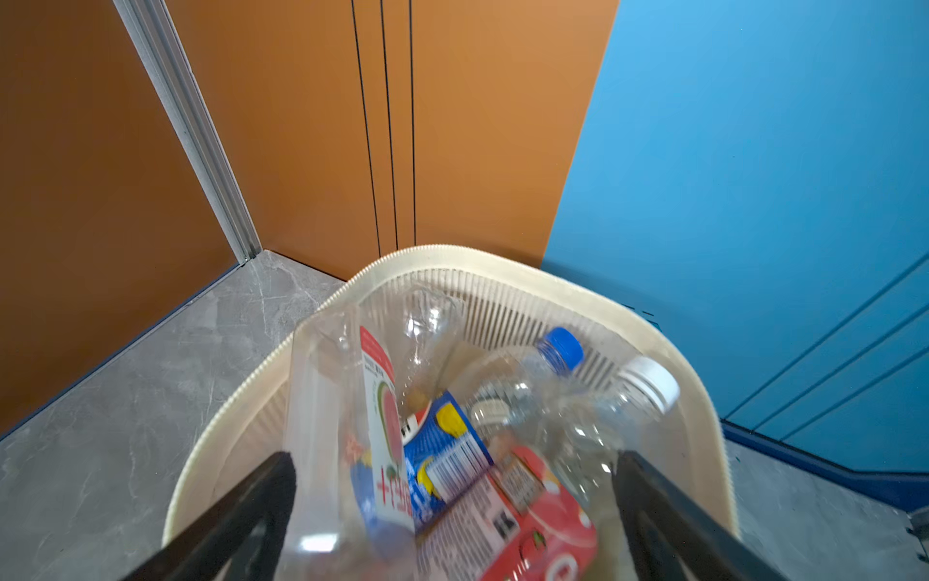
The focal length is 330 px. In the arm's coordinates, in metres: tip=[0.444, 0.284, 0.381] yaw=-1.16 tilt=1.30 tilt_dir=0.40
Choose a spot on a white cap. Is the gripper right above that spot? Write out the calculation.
White cap: pixel (643, 372)
Where the gripper would land: (440, 548)
Offset right in the image ~ 0.126 m
Offset up in the image ~ 0.079 m
Image right, in the arm's axes = (cos(yaw), sin(yaw)) = (cos(-1.16), sin(-1.16)) = (0.399, -0.917)
Image up, in the arm's axes = (-sin(yaw), cos(yaw)) = (0.917, 0.399)
Move = offset right * image right + offset up * image up = 0.126 * (0.399, -0.917) + 0.079 * (0.917, 0.399) = (0.123, -0.084) m
Goal = tip + move = (0.444, 0.284) + (0.123, -0.084) = (0.567, 0.200) m
Distance to move = sqrt(0.123**2 + (-0.084)**2) = 0.149 m
Lined up (within 0.02 m)? 0.149 >= 0.02, so no
